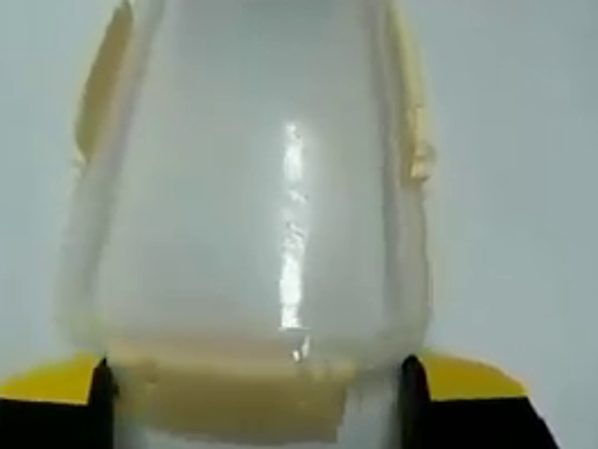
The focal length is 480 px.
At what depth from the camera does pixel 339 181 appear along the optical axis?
0.516ft

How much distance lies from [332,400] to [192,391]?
1.46 inches

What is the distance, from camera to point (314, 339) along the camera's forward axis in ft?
0.445

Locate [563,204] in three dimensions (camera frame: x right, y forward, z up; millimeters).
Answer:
(96, 155, 4)

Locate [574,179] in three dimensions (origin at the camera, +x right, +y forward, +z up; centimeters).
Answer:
(10.4, 15.9, 1.3)

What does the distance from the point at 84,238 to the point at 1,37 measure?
12.2 centimetres

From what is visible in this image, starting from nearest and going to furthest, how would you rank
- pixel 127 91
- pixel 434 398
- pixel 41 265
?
pixel 434 398 < pixel 41 265 < pixel 127 91

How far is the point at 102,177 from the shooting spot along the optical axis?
0.510ft

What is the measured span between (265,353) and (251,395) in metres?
0.013

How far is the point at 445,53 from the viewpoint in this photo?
18.1cm

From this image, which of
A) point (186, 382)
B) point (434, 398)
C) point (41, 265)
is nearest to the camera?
point (434, 398)

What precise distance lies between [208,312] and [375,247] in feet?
0.178

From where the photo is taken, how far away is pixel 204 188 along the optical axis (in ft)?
0.508

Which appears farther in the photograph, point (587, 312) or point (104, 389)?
point (587, 312)

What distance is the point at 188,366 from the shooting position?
121 millimetres

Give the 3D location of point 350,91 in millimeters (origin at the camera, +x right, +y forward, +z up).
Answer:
(19, 171, 49)

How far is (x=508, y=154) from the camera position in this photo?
0.535 ft

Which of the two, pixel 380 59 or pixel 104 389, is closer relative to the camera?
pixel 104 389

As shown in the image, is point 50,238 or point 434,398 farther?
point 50,238

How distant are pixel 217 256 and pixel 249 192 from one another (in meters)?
0.024

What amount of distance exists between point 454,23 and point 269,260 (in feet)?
0.431

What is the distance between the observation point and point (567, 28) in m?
0.192

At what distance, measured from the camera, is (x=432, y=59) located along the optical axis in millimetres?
179
